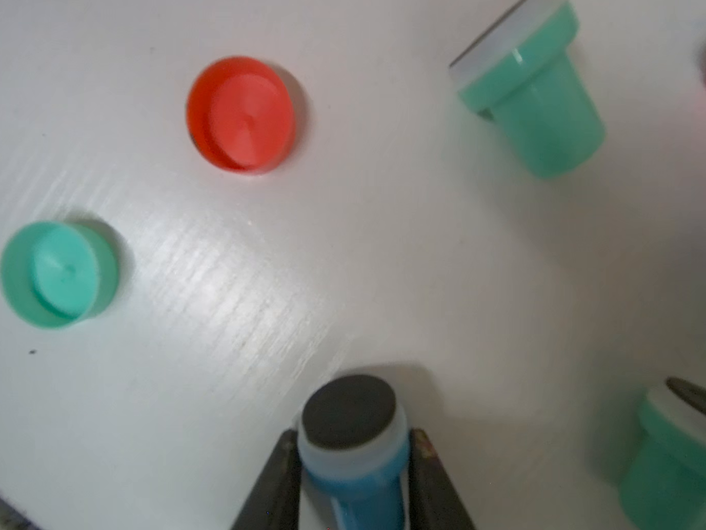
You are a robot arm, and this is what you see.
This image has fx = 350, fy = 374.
Query: Would a 6 centimeters slot accommodate the red cap located at [239, 104] widthwise? Write 1 for yes and 0 for no.
Result: 1
Query: Could you tell me how far apart the red cap located at [239, 104] and the green cap located at [57, 269] really are?
Result: 6.6 centimeters
